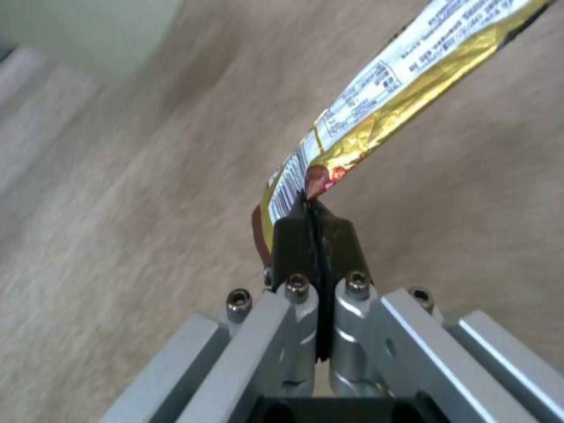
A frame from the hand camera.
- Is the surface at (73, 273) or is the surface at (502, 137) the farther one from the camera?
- Looks like the surface at (73, 273).
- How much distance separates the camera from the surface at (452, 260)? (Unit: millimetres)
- Roughly 220 millimetres from the viewpoint.
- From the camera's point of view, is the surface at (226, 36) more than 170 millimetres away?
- Yes
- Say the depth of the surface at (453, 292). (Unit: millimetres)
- Around 212 millimetres.
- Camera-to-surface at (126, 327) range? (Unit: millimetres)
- Depth: 279 millimetres.
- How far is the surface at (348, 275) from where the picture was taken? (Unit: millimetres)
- Roughly 97 millimetres from the viewpoint.
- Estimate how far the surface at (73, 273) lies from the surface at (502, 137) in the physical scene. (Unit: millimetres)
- The distance is about 448 millimetres.
